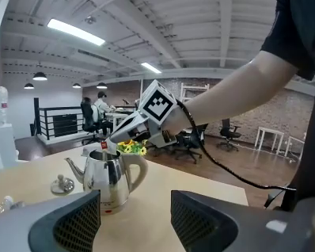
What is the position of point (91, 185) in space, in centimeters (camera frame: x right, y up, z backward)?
(-17.5, -16.3, -26.7)

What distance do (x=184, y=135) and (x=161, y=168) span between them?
6.710 ft

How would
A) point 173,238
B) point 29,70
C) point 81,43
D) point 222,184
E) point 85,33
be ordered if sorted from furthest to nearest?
point 29,70
point 81,43
point 85,33
point 222,184
point 173,238

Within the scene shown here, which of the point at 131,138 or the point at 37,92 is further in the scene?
the point at 37,92

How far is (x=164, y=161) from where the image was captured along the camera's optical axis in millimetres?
2394

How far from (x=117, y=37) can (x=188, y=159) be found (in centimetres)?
372.9

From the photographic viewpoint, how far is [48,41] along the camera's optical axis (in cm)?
191.4

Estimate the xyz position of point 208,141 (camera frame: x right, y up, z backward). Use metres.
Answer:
(1.874, -0.540, -4.315)

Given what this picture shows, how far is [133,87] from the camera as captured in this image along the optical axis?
5.448m

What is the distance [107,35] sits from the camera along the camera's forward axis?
2.752 meters

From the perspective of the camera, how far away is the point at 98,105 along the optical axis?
2.615 meters

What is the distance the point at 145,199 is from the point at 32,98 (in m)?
6.301

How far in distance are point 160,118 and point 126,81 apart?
585.6 centimetres

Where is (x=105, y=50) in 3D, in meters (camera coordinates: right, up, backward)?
(-1.621, 2.555, -3.427)

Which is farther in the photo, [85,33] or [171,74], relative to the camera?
[171,74]

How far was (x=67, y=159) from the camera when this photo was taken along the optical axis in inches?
10.77

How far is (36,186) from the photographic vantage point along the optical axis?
0.280 m

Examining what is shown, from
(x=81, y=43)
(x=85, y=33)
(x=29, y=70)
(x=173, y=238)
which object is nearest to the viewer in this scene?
(x=173, y=238)

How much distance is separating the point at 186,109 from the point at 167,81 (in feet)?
17.411

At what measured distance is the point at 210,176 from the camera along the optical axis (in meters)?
1.997

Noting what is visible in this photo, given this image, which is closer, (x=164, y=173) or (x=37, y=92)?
(x=164, y=173)

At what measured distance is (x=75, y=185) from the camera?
360 millimetres

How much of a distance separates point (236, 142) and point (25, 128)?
28.836 ft
